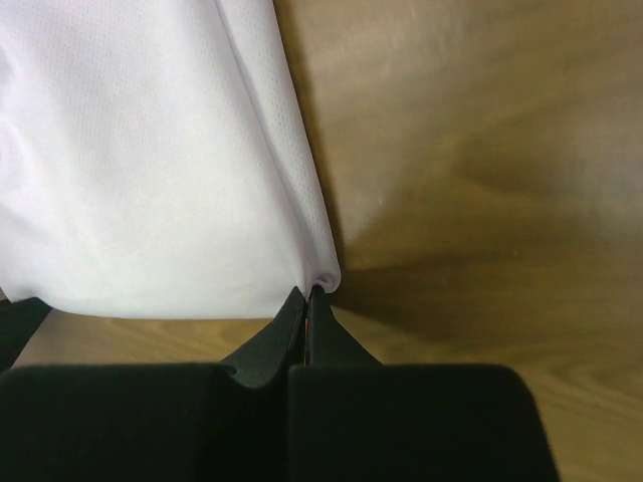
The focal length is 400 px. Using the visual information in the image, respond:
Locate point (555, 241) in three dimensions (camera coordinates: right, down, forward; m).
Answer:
(0.062, 0.000, 0.105)

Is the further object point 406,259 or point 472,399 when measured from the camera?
point 406,259

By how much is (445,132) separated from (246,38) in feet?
0.210

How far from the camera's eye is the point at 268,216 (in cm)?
13.7

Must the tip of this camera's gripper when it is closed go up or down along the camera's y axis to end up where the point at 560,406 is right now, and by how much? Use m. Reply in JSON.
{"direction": "down", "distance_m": 0.033}

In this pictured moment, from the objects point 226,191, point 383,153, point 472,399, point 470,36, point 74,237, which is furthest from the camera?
point 74,237

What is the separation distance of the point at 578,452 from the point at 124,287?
206 millimetres

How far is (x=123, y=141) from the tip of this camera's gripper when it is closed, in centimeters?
9.7

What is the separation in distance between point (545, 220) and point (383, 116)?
2.05 inches

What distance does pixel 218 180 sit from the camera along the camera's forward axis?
14.1 centimetres

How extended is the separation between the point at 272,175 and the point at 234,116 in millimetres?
22

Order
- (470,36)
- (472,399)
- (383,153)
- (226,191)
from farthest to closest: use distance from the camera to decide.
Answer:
(226,191), (383,153), (470,36), (472,399)

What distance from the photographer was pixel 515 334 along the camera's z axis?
122mm

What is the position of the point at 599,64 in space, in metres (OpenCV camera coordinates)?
(0.061, -0.039, 0.086)

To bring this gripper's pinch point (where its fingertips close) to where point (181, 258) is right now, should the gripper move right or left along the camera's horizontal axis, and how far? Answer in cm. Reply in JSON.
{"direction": "left", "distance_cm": 5.6}

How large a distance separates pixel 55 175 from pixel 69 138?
0.027 m

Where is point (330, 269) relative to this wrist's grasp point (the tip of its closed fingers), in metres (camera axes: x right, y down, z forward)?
(0.008, -0.010, -0.011)

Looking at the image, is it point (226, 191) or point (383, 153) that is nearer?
point (383, 153)

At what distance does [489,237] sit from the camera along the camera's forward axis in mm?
113

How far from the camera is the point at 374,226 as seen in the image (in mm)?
128

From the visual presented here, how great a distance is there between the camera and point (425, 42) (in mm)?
99

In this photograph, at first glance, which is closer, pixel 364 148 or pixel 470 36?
pixel 470 36

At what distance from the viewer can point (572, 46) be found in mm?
86

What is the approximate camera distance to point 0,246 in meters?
0.240

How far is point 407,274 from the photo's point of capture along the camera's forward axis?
130mm

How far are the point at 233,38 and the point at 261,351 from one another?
0.092 metres

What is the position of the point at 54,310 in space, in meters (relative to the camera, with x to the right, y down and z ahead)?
(-0.187, 0.047, 0.271)
